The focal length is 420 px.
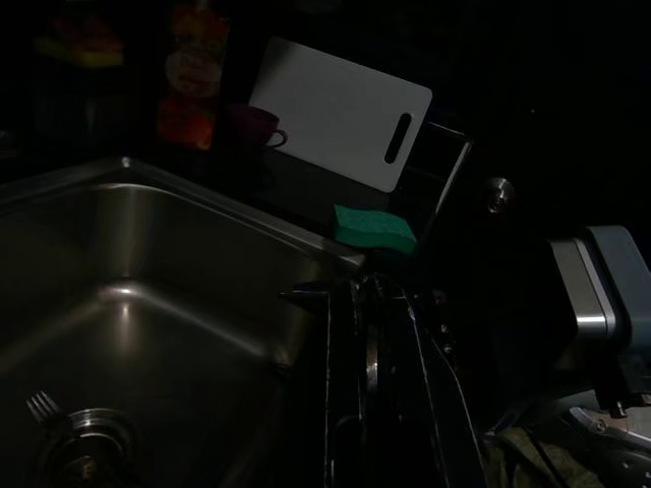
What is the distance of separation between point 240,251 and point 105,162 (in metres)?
0.222

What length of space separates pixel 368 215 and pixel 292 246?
11.6 cm

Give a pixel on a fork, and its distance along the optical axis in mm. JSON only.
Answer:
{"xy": [41, 407], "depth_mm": 467}

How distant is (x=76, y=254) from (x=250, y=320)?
0.816 ft

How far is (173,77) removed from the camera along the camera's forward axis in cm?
60.0

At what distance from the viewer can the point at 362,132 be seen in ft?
2.449

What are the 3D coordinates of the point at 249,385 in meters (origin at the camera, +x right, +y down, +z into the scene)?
(-0.106, 0.202, 0.569)

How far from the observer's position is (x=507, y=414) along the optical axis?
0.480 ft

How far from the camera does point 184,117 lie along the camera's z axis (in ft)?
2.063

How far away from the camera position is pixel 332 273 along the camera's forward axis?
55.5 cm

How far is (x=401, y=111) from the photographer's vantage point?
0.727 m

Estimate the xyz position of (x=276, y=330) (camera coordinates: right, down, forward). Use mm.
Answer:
(-75, 135, 610)

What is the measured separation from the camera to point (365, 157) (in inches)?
29.61

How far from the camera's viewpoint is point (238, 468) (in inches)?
18.53
